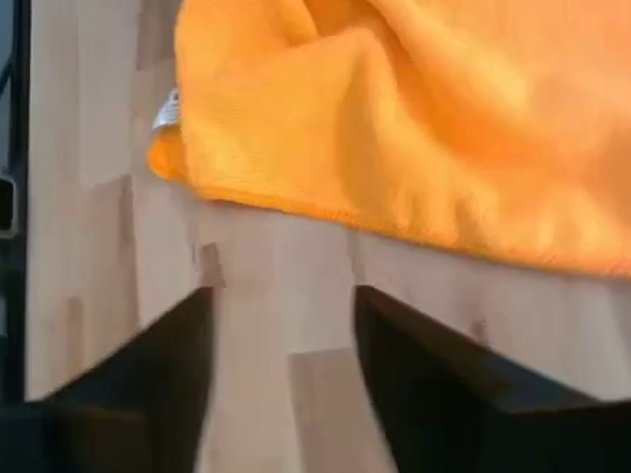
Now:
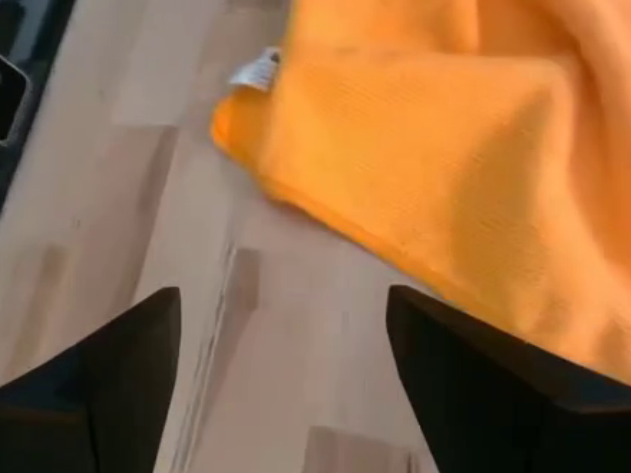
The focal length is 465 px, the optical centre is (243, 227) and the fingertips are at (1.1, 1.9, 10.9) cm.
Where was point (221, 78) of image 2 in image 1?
[148, 126]
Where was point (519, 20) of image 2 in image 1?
[336, 4]
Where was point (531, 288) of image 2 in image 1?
[400, 194]
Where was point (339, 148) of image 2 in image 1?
[242, 146]
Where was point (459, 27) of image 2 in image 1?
[296, 25]
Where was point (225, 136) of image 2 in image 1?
[164, 168]
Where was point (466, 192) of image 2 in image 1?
[341, 145]
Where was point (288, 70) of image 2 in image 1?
[186, 103]
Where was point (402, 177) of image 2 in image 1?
[293, 150]
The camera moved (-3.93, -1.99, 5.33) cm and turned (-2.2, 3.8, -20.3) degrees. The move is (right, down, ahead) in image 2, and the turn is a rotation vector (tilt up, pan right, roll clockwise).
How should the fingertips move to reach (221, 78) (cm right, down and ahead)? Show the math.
Same point in image 1: (148, 126)
Lens distortion: small
With the camera's turn undone = (148, 126) rotated by (2.2, -3.8, 20.3) degrees = (160, 73)
Shift in x = 160 − 221 = -61 px
Pixels from centre = 160 − 243 = -83 px
Depth = (focal length × move right − pixels from centre × move ahead) ÷ shift = (465 × (-3.93) − (-83) × 5.33) ÷ (-61) = (-1827.45 − (-442.39)) ÷ (-61) = -1385.06 ÷ (-61) = 22.7 cm
Right of the camera = (x − centre x) × depth ÷ focal length = (221 − 243) × 22.7 ÷ 465 = -1.1 cm
Down from the camera = (y − centre y) × depth ÷ focal length = (78 − 227) × 22.7 ÷ 465 = -7.3 cm
From the fingertips = (right, down, depth) − fingertips = (-1.1, -7.3, 22.7) − (1.1, 1.9, 10.9) = (-2.2, -9.2, 11.8) cm
Between the fingers? no
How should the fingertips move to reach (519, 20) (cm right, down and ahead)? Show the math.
Same point in image 1: (336, 4)
Lens distortion: small
With the camera's turn undone = (336, 4) rotated by (2.2, -3.8, 20.3) degrees = (381, 27)
Shift in x = 381 − 519 = -138 px
Pixels from centre = 381 − 243 = 138 px
Depth = (focal length × move right − pixels from centre × move ahead) ÷ shift = (465 × (-3.93) − 138 × 5.33) ÷ (-138) = (-1827.45 − 735.54) ÷ (-138) = -2562.99 ÷ (-138) = 18.6 cm
Right of the camera ≈ 11.2 cm
Down from the camera ≈ -8.4 cm
From the fingertips = (right, down, depth) − fingertips = (11.2, -8.4, 18.6) − (1.1, 1.9, 10.9) = (10.1, -10.3, 7.7) cm
Between the fingers? no
